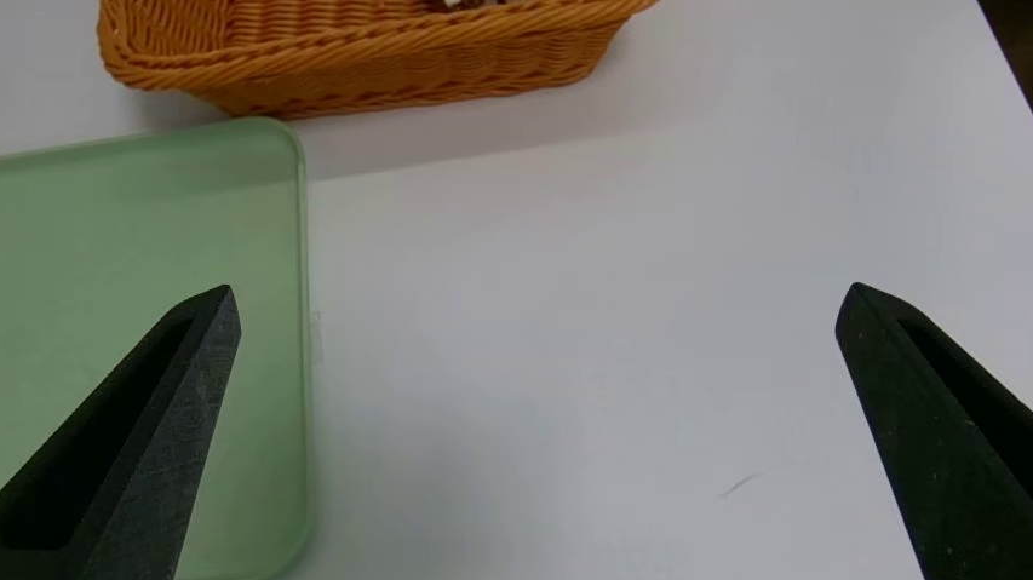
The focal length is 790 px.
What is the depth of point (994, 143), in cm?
42.3
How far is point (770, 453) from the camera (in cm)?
36.7
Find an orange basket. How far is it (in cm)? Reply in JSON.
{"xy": [275, 13], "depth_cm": 50.0}
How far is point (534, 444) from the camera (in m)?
0.381
